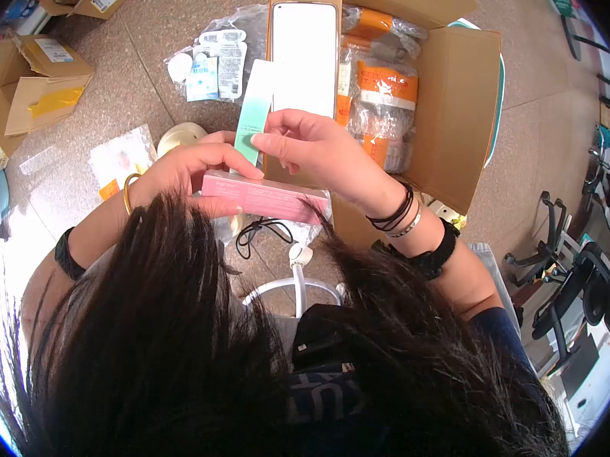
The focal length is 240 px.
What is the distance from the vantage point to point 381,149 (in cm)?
36.3

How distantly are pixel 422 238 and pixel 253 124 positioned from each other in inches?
7.39

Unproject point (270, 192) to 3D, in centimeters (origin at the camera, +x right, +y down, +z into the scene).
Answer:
(-2.8, -2.9, 18.9)

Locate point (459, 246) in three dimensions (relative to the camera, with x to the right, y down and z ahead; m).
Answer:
(0.162, 0.019, 0.207)

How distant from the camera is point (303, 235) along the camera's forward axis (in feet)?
1.81

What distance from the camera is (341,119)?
32.2 cm

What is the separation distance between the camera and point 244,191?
7.26 inches

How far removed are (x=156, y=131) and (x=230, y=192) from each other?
33.9cm

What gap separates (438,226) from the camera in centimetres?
20.8

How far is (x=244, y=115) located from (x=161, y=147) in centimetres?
26.6

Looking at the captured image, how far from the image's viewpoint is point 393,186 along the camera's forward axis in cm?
19.2

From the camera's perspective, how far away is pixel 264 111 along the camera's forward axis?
0.584 feet

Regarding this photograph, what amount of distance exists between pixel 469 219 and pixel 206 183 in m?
0.84

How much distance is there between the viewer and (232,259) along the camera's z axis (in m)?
0.58

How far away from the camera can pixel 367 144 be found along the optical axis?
0.35m

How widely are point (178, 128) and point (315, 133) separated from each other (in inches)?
11.42

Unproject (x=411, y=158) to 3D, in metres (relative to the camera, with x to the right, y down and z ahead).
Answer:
(0.182, -0.118, 0.358)
